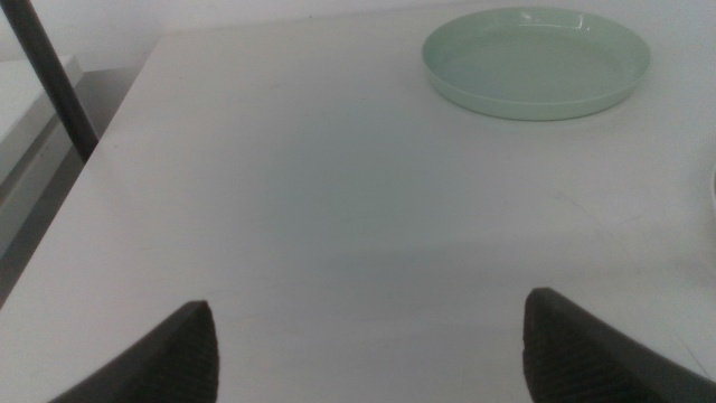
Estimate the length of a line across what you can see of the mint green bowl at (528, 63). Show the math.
Actual span ≈ 17.9 cm
Edges: (425, 64), (648, 64)
Apparent span = 648 − 425 = 223 px
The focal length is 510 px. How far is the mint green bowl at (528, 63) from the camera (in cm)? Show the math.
Distance from the camera = focal length × actual span / apparent span = 510 × 17.9 / 223 = 40.9 cm
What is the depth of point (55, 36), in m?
0.58
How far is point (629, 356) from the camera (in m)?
0.08
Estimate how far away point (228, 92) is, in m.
0.47
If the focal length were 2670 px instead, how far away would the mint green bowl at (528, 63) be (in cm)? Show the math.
Distance from the camera = focal length × actual span / apparent span = 2670 × 17.9 / 223 = 214.3 cm
